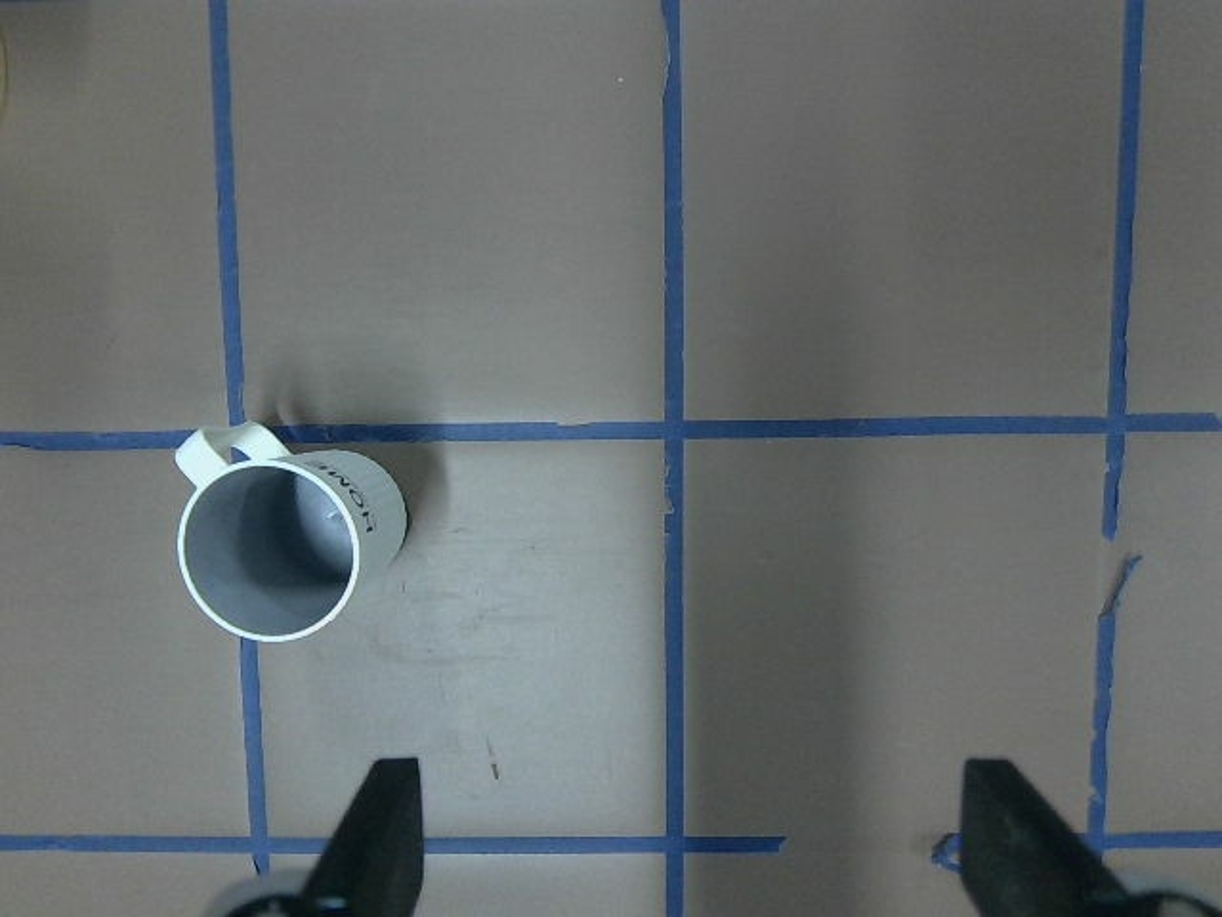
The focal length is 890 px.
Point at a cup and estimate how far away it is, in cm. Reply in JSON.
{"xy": [287, 533], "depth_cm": 49.4}
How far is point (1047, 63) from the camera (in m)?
0.462
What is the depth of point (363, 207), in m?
0.476
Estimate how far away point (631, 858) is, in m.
0.510
